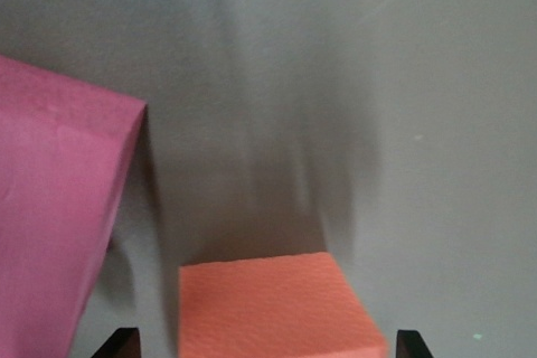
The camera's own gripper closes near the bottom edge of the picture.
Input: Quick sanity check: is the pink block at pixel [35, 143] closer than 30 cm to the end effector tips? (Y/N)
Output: Y
